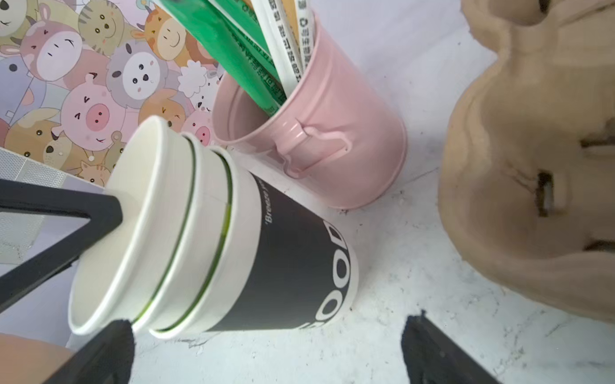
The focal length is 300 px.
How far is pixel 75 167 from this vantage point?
0.271m

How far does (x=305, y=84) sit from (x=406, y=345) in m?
0.112

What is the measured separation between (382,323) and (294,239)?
0.090 meters

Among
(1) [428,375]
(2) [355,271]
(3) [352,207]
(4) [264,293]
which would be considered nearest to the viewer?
(1) [428,375]

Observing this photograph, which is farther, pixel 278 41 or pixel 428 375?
pixel 278 41

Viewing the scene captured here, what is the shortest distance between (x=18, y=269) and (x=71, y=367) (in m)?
0.085

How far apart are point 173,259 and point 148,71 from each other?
0.275 metres

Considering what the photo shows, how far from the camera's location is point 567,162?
0.530ft

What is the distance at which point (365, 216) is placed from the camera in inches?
9.37

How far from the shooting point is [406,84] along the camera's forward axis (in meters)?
0.255

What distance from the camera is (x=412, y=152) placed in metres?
0.233

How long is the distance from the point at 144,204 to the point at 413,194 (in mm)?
177

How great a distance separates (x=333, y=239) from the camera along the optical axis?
19.1 centimetres

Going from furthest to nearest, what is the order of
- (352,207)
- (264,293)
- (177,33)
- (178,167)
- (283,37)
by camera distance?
(177,33) → (352,207) → (283,37) → (264,293) → (178,167)

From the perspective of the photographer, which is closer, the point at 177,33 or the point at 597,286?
the point at 597,286

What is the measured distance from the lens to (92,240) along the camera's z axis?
0.139 meters

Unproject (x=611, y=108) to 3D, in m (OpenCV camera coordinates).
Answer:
(0.129, -0.034, 0.147)

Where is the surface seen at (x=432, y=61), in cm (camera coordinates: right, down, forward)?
(9.7, -9.7, 24.7)

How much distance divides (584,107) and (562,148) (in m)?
0.020

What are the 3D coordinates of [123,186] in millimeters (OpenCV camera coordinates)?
(-102, -3, 154)

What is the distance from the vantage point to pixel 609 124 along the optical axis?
5.98 inches

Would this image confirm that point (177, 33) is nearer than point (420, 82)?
No

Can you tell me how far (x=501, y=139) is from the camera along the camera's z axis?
6.14 inches
